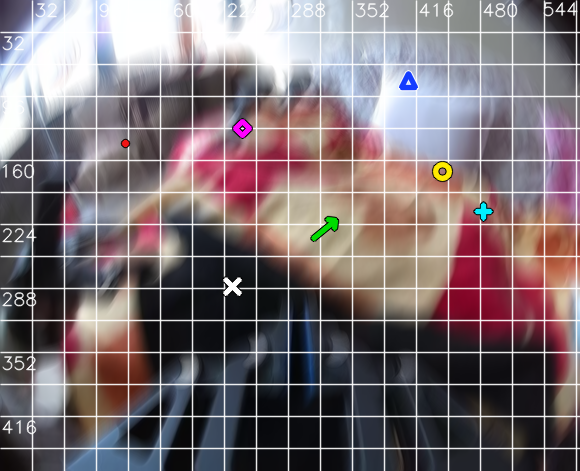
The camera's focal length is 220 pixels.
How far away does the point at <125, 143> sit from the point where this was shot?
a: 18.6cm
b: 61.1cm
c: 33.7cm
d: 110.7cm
d
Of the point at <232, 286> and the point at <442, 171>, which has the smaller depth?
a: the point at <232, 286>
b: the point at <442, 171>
a
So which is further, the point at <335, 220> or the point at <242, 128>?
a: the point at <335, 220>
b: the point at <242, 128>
b
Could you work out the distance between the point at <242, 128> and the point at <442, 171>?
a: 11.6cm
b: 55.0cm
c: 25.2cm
b
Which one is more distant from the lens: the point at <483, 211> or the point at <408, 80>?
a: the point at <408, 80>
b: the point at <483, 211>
a
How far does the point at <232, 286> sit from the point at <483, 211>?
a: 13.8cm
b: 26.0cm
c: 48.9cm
c
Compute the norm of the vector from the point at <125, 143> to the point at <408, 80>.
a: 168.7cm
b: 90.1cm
a
